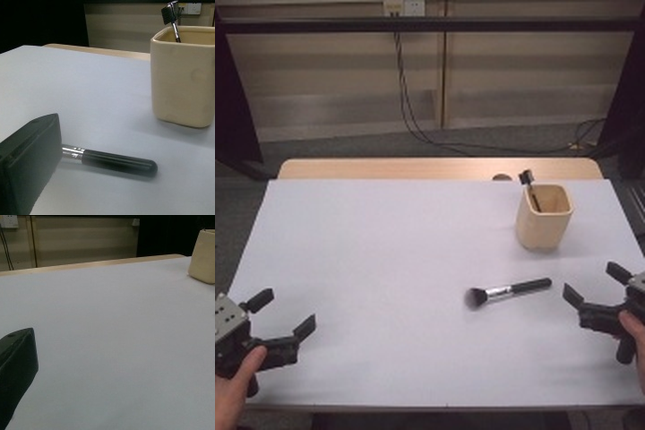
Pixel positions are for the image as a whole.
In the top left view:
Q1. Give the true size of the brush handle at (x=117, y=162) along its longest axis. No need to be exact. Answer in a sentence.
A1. From one end to the other, the brush handle at (x=117, y=162) is roughly 0.08 meters.

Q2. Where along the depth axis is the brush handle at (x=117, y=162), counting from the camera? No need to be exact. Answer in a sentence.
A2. The depth at the brush handle at (x=117, y=162) is 0.20 meters.

